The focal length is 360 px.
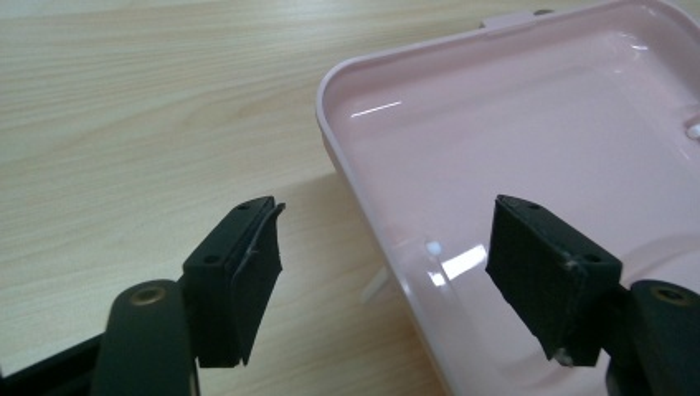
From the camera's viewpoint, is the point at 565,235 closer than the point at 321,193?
Yes

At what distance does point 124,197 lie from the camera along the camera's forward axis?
0.21m

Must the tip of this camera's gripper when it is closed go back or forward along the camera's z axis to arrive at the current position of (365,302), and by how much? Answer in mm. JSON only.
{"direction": "forward", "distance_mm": 105}

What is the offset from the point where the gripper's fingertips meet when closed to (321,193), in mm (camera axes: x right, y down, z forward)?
(-28, -10, 119)

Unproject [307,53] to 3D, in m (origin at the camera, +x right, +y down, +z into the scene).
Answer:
(-0.031, -0.105, 0.260)

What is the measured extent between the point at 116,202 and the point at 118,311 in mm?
174

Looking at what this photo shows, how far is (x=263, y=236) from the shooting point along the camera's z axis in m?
0.09

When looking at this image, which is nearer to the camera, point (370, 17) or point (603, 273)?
point (603, 273)

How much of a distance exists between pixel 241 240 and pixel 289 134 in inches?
6.69

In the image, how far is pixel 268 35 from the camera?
0.26 m

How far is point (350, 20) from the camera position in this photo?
0.28m

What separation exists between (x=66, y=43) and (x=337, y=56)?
17.5 centimetres

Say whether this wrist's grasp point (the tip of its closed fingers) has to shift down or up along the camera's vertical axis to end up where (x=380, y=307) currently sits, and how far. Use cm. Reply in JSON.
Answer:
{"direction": "down", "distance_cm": 6.0}

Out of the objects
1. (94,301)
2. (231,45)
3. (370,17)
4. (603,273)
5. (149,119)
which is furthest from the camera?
(370,17)

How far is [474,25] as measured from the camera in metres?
0.30

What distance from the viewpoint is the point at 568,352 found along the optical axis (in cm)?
7.4

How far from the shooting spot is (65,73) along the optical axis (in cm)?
22.0

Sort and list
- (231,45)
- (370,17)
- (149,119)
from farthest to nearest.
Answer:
(370,17) > (231,45) > (149,119)

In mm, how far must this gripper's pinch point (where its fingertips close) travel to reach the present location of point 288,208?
122

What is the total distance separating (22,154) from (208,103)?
0.11 meters

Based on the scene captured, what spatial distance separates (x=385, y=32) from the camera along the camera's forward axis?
280mm

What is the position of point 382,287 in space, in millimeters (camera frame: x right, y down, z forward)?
(20, 56, 223)

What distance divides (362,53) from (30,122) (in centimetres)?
21.6

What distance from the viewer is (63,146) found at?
8.20 inches

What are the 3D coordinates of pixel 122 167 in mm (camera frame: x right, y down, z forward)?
(-135, -18, 212)

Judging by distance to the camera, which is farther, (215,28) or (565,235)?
(215,28)

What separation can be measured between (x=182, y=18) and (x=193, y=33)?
0.01 m
